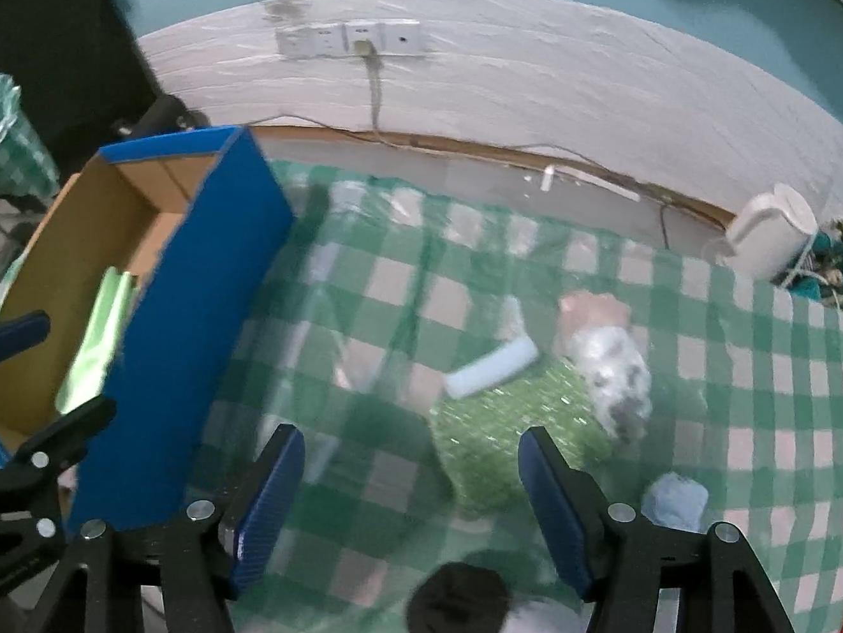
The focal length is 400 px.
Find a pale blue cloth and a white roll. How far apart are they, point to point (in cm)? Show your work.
Pale blue cloth: at (675, 502), depth ~ 18.6 cm
White roll: at (490, 368), depth ~ 26.0 cm
Offset across the image ~ 13.6 cm
Depth offset = 26.0 - 18.6 = 7.4 cm
Total distance = sqrt(offset across the image**2 + depth offset**2) = sqrt(13.6**2 + 7.4**2) = 15.5 cm
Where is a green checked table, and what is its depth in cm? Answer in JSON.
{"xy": [713, 368], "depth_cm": 25.2}
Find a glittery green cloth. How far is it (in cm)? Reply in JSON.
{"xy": [509, 432], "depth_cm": 23.9}
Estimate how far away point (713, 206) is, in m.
0.683
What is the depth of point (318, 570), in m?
0.216
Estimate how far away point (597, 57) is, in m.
0.523
